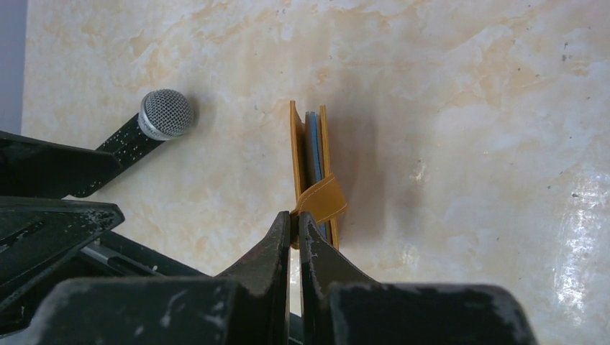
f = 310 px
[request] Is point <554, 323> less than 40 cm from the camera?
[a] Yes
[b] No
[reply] a
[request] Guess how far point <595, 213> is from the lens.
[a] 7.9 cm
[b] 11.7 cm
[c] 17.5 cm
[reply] c
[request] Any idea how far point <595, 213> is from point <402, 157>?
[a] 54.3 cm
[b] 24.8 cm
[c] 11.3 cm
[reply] c
